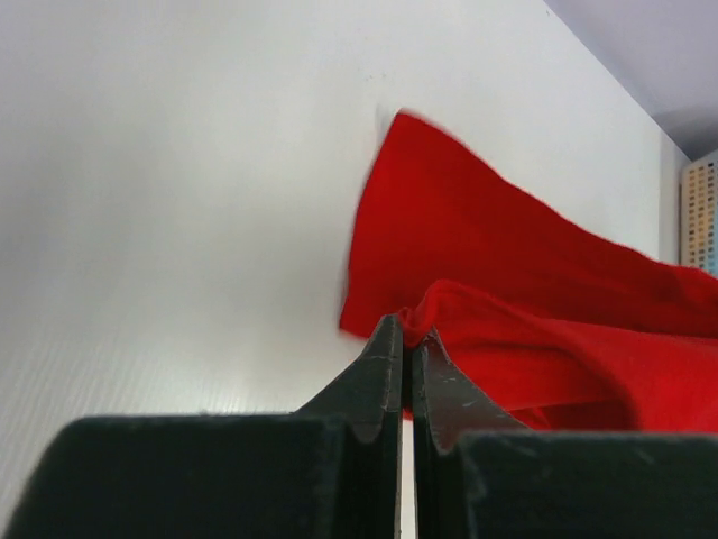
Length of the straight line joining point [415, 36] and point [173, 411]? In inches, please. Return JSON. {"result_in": 12.7}
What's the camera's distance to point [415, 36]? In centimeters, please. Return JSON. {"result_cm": 38.6}
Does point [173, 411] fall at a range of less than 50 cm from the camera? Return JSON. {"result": true}
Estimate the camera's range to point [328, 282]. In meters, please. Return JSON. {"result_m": 0.318}
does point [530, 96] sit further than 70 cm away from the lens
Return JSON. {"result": false}
